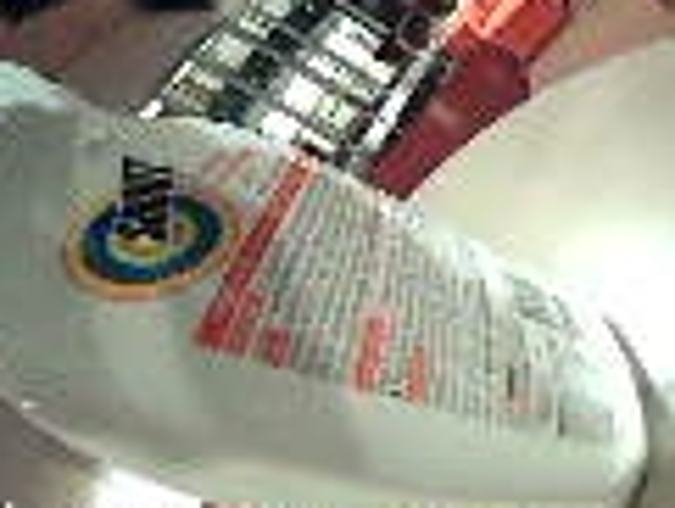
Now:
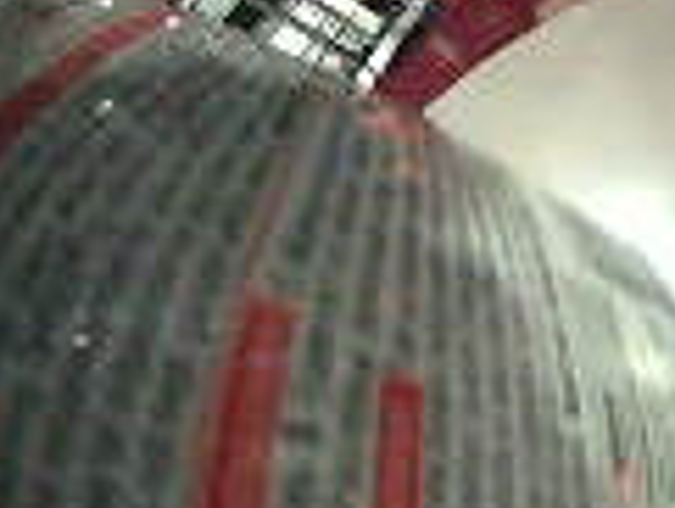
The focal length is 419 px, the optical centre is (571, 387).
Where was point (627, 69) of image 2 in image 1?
[576, 153]
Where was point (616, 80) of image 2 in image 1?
[568, 162]
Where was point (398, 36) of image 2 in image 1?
[409, 87]
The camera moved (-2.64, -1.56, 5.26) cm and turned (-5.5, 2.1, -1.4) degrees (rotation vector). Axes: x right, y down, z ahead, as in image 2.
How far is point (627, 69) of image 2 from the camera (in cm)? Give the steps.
Same point in image 1: (576, 153)
Lens distortion: too large to triangulate
Estimated depth ≈ 15.7 cm
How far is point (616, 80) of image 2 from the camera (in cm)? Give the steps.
Same point in image 1: (568, 162)
Lens distortion: too large to triangulate
Estimated depth ≈ 15.9 cm
